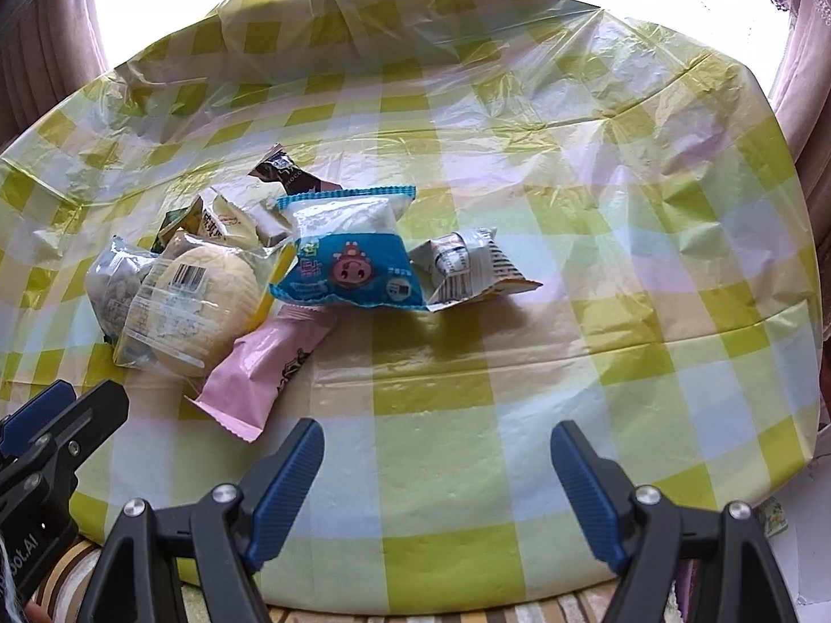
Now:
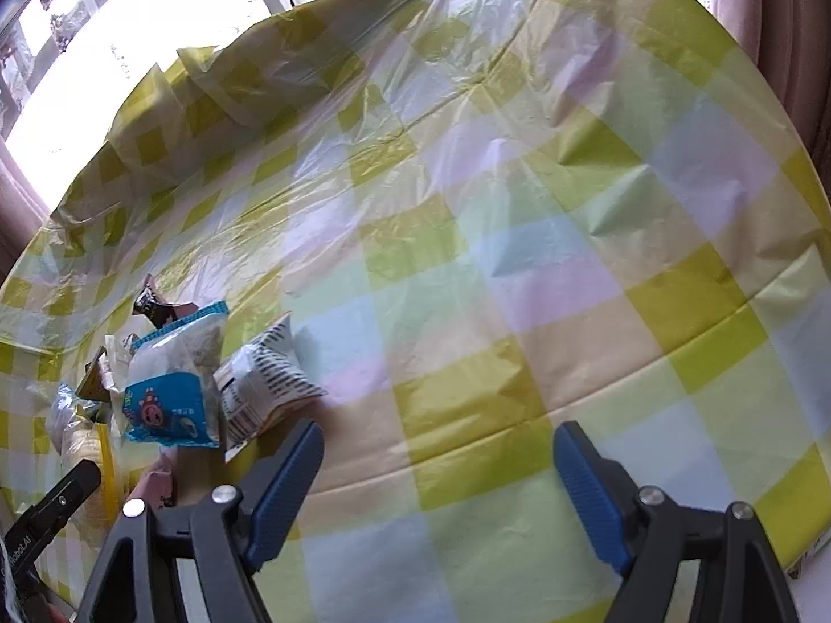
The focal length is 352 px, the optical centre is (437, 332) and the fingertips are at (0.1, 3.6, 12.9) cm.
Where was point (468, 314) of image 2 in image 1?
[616, 271]
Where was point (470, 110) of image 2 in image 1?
[602, 135]
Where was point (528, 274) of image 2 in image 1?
[649, 260]
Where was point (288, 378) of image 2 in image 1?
[510, 265]
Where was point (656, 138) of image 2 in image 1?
[729, 209]
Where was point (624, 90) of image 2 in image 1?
[718, 171]
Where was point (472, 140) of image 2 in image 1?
[605, 158]
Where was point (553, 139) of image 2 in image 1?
[662, 182]
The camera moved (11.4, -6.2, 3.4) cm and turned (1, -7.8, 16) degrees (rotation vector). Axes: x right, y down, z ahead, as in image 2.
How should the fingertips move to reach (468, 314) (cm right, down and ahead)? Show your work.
Match in image 1: (616, 271)
Lens distortion: too large to triangulate
Depth by eye ≈ 15.4 cm
Right of the camera = (x - centre x) × depth / focal length = (468 - 437) × 15.4 / 352 = 1.4 cm
Down from the camera = (y - centre y) × depth / focal length = (314 - 332) × 15.4 / 352 = -0.8 cm
From the fingertips = (right, down, depth) - fingertips = (1.4, -0.8, 15.4) - (0.1, 3.6, 12.9) = (1.3, -4.4, 2.5) cm
Between the fingers? no
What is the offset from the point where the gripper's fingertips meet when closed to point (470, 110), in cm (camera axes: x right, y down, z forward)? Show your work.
Match in image 1: (602, 135)
Lens distortion: too large to triangulate
Depth by eye ≈ 22.5 cm
Right of the camera ≈ 2.4 cm
Down from the camera ≈ -16.6 cm
From the fingertips = (right, down, depth) - fingertips = (2.4, -16.6, 22.5) - (0.1, 3.6, 12.9) = (2.3, -20.2, 9.6) cm
Between the fingers? no
